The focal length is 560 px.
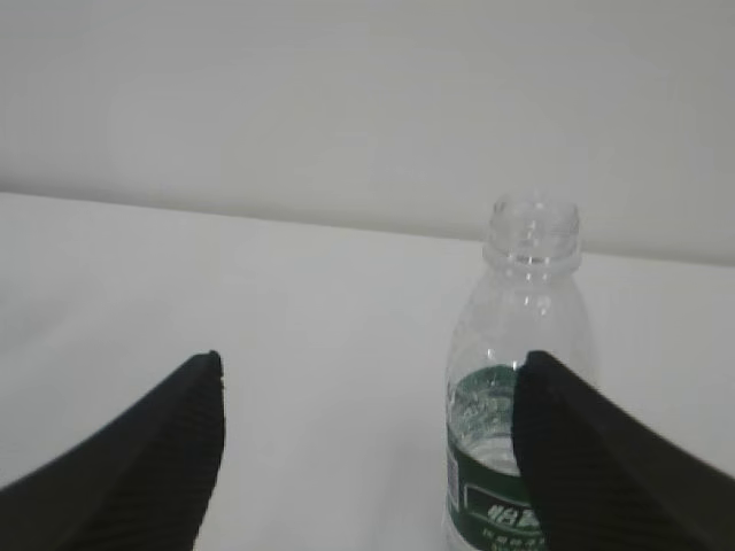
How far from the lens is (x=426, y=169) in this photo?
20.73 inches

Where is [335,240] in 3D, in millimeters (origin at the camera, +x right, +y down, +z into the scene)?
(-34, -14, 553)

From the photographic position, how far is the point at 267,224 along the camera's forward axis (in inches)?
23.20

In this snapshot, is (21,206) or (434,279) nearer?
(434,279)

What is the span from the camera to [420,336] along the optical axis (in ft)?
1.370

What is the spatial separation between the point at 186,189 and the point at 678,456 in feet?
1.993

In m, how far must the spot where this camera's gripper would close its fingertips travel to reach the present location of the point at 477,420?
0.114

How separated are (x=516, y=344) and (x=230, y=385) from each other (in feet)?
0.769

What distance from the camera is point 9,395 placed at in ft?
1.244

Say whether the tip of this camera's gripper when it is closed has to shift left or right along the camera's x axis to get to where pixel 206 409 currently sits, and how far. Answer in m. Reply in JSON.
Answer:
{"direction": "left", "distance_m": 0.030}

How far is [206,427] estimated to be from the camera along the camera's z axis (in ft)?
0.353

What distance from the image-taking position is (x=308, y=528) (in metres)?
0.287

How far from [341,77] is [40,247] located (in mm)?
344

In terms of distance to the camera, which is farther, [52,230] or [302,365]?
[52,230]

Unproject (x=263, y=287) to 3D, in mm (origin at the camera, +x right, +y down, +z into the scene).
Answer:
(-92, 29, 485)

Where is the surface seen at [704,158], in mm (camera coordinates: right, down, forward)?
(266, -76, 452)

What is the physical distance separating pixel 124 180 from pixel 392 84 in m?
0.341

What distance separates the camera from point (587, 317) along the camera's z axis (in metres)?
0.428

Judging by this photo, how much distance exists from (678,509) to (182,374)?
8.1 centimetres

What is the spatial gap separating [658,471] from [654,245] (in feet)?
1.575

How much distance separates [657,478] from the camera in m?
0.073

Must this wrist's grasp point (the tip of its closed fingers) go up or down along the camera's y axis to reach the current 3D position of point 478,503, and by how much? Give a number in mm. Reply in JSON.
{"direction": "down", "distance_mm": 76}

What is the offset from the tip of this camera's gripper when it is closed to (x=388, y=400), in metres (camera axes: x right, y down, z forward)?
(0.013, 0.068, 0.242)

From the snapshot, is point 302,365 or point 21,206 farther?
point 21,206

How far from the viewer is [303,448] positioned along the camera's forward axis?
33.2 cm
